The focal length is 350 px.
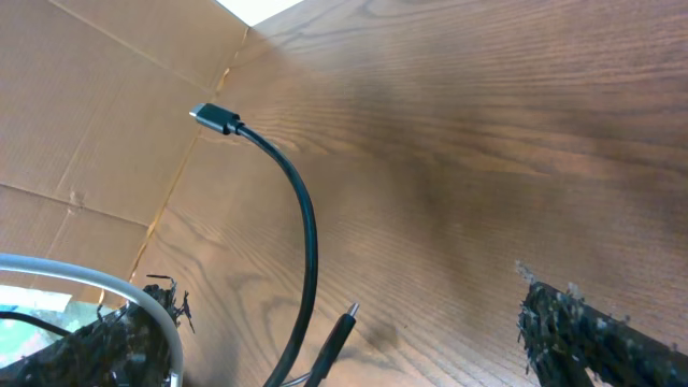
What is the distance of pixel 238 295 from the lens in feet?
1.632

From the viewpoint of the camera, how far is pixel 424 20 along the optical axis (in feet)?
1.413

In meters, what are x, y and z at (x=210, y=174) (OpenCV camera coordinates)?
(-0.280, -0.036, 0.748)

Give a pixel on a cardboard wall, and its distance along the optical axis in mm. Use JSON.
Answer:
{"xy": [97, 118], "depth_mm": 785}

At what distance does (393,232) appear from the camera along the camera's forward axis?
342 millimetres

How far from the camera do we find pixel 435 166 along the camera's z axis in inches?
13.22

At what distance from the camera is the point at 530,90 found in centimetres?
29.5

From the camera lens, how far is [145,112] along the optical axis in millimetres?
842

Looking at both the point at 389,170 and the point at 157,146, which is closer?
the point at 389,170

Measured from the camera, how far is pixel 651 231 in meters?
0.206

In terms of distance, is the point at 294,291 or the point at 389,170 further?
the point at 294,291

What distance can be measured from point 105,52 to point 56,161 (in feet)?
0.871

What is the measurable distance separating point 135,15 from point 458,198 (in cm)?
86.5

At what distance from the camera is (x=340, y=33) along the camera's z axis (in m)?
0.573

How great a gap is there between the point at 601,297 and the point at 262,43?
0.824 metres

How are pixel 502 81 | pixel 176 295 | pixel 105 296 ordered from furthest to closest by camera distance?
pixel 105 296 > pixel 176 295 > pixel 502 81

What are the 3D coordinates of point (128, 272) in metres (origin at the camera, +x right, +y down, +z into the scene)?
(-0.535, 0.204, 0.873)

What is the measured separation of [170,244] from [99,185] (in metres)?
0.232
